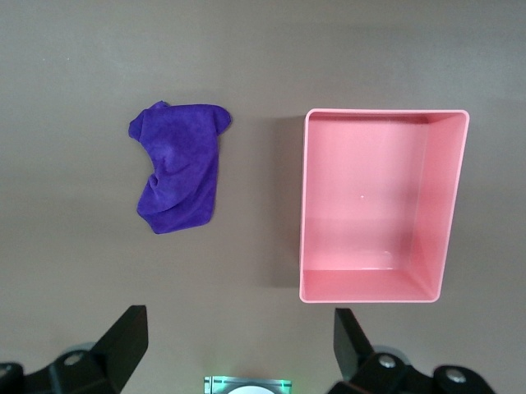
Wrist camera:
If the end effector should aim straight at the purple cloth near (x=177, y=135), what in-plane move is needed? Slide 13.6 cm to the left and 12.4 cm up.
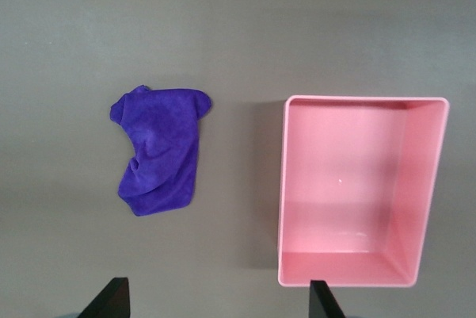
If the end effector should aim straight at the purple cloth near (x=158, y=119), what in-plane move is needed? Slide 13.2 cm to the left and 11.1 cm up.
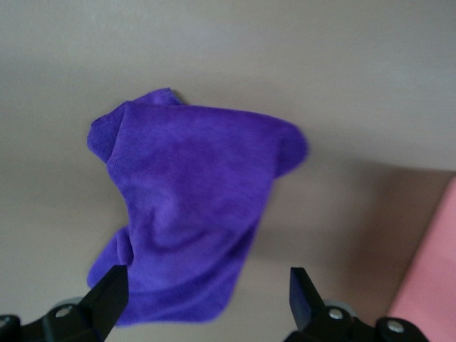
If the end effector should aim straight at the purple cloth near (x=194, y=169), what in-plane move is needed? Slide 1.6 cm to the left and 5.6 cm up.
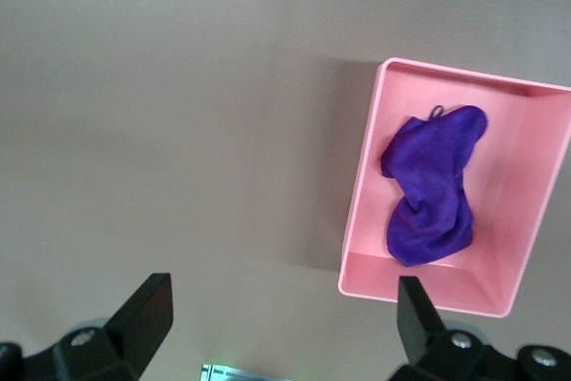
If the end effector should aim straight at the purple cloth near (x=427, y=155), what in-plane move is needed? Slide 17.5 cm to the right and 0.0 cm up.
